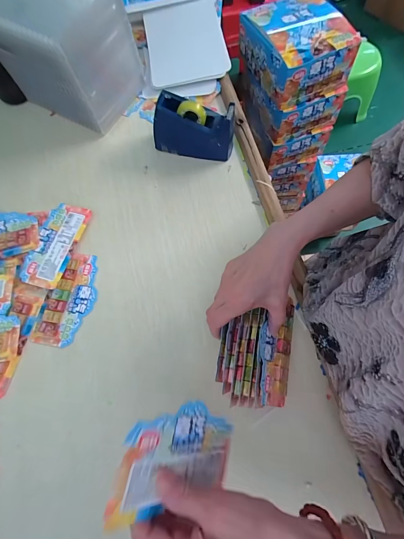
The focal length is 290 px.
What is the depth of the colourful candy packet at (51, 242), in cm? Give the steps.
Opposite edges: (72, 206), (32, 285)
Physical size ≈ 14.4 cm
Size in the image = √((72 - 32)² + (285 - 206)²) = 89 px
Depth = focal length · physical size / size in the image = 290 · 14.4 / 89 = 46.9 cm
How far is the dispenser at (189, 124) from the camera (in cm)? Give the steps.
Opposite edges: (153, 120), (234, 134)
Physical size ≈ 14.1 cm
Size in the image = √((234 - 153)² + (134 - 120)²) = 82 px
Depth = focal length · physical size / size in the image = 290 · 14.1 / 82 = 49.9 cm
